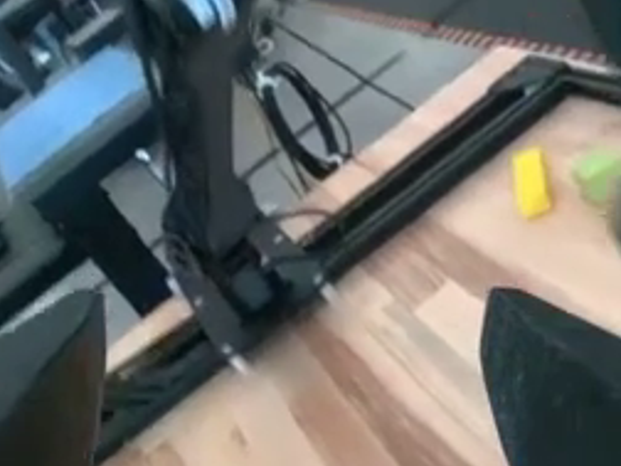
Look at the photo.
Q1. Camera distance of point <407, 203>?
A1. 0.800m.

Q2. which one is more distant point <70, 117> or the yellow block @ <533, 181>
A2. Point <70, 117>.

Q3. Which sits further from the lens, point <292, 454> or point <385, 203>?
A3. Point <385, 203>.

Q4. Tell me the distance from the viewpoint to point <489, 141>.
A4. 0.811m.

